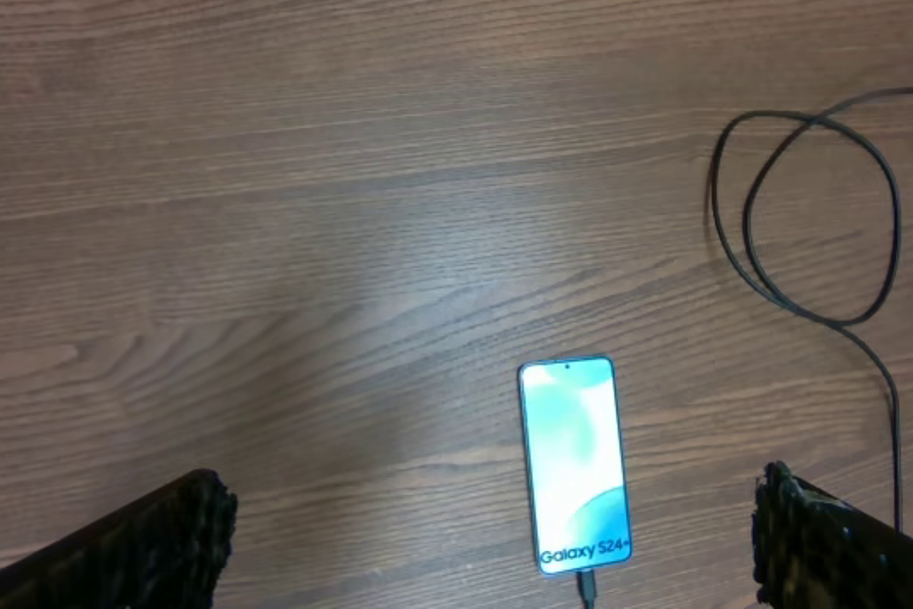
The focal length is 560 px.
[request] How far away does the phone sit from the point where this was shot?
A) 42cm
B) 171cm
C) 85cm
[reply] A) 42cm
[request] Planning a pinch grasp on the phone: how wide is it?
A) 4cm
B) 8cm
[reply] B) 8cm
[request] Tell me how long the phone is, end to end.
A) 30cm
B) 8cm
C) 58cm
D) 16cm
[reply] D) 16cm
